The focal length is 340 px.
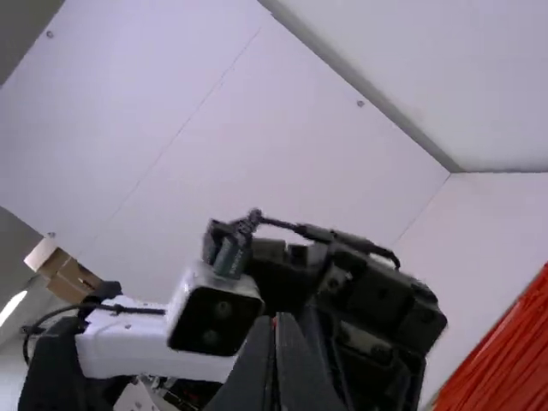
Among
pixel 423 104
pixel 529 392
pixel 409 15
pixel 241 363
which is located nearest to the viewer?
pixel 241 363

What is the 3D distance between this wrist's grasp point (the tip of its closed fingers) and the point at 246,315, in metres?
0.081

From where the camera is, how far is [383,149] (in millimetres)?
846

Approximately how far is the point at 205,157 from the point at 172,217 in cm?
16.7

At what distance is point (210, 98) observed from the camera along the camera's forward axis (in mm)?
804

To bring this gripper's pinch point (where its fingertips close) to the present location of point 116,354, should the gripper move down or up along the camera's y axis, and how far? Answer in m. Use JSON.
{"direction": "down", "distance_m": 0.090}

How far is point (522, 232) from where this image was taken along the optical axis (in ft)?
1.775

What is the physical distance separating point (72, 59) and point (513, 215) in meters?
0.977

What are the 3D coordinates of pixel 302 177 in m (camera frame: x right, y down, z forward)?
(0.068, -0.079, 0.836)

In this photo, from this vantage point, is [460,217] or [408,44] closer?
[408,44]

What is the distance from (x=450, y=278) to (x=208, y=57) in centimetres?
70.7

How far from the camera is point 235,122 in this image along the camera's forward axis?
0.813 m

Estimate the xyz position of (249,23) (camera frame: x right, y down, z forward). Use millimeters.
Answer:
(-61, -442, 793)

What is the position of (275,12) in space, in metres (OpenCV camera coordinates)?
(0.000, -0.477, 0.807)

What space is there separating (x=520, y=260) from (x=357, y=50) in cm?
53.8

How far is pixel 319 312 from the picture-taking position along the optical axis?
0.162 metres

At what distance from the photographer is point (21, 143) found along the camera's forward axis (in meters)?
0.783

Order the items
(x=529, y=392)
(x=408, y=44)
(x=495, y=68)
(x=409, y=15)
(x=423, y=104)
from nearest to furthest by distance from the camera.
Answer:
(x=529, y=392)
(x=495, y=68)
(x=409, y=15)
(x=408, y=44)
(x=423, y=104)

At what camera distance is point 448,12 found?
19.39 inches

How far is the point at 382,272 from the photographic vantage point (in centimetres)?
17.2

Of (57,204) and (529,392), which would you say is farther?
(57,204)

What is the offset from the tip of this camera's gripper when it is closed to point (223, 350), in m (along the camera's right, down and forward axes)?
(-0.028, 0.039, 0.081)

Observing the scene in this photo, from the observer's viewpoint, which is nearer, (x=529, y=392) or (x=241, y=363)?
(x=241, y=363)

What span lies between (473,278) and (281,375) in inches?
23.84

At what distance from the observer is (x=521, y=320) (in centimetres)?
43.1

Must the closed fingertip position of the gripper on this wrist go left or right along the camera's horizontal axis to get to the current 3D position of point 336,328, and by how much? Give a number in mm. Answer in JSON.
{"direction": "right", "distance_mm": 28}

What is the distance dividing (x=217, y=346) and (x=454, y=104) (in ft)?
2.228
